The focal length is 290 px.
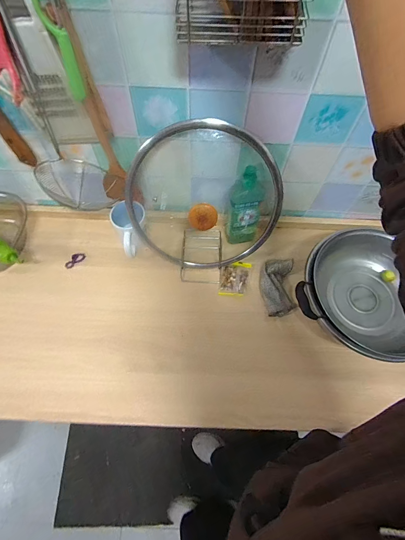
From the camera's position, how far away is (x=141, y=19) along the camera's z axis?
0.394 m

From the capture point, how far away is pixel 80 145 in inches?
23.37

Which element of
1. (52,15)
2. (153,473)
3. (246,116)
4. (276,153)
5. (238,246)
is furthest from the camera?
(153,473)

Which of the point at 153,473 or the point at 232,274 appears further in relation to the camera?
the point at 153,473

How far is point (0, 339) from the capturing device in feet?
2.054

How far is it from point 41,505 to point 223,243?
47.63 inches

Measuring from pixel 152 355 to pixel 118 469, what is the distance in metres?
0.814

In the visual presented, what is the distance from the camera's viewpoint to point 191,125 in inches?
20.89

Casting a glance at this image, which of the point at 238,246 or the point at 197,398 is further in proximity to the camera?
the point at 238,246

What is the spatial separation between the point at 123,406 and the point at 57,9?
0.641 m

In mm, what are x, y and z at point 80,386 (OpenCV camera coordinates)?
(-251, 238, 598)

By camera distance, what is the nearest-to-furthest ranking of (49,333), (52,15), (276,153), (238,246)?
1. (52,15)
2. (276,153)
3. (49,333)
4. (238,246)

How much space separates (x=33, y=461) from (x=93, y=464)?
248mm

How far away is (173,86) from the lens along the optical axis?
0.473 meters

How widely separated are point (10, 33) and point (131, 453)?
4.245 feet

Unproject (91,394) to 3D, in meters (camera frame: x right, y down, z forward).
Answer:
(-0.226, 0.253, 0.593)

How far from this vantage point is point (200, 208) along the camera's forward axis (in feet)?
1.840

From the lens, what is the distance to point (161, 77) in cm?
46.1

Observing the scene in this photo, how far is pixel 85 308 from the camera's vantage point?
66.7 centimetres

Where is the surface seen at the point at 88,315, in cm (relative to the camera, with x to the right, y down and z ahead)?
(-25.9, 10.2, 66.1)

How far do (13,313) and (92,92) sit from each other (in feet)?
1.621

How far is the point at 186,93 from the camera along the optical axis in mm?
482

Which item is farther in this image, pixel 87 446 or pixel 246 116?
pixel 87 446
